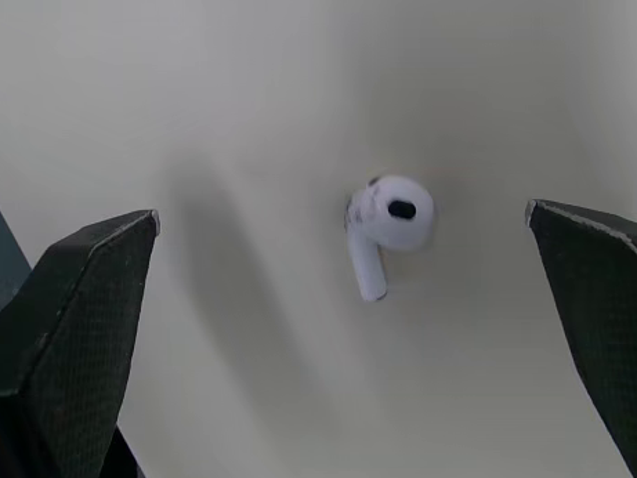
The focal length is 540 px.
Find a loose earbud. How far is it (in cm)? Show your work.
Pixel: (386, 217)
Edges: (347, 206), (405, 252)
Size in pixels = √((405 − 347)² + (252 − 206)²) = 74 px
Real size ≈ 1.6 cm
Distance = focal length × real size ÷ size in pixels = 540 × 1.6 ÷ 74 = 11.7 cm
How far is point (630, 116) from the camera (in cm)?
10.2
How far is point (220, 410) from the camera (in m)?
0.142
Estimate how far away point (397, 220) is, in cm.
11.0
